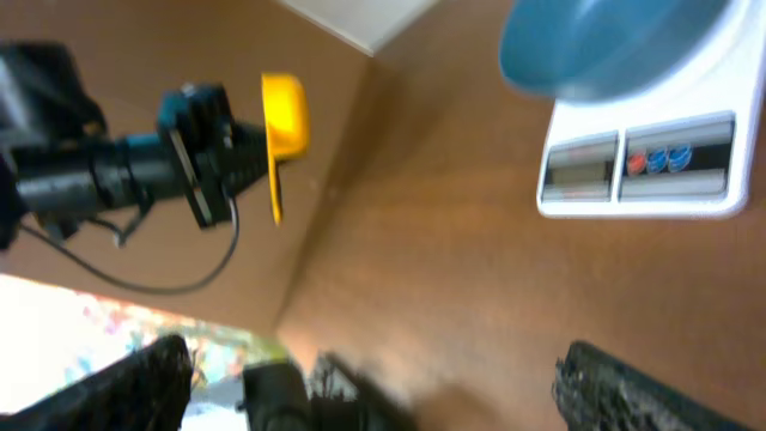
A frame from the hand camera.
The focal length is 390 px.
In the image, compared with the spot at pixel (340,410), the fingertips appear higher.
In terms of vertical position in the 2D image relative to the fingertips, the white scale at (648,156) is further up.
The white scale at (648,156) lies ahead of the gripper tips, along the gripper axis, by 208 millimetres.
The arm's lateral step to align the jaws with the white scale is 198 millimetres right.
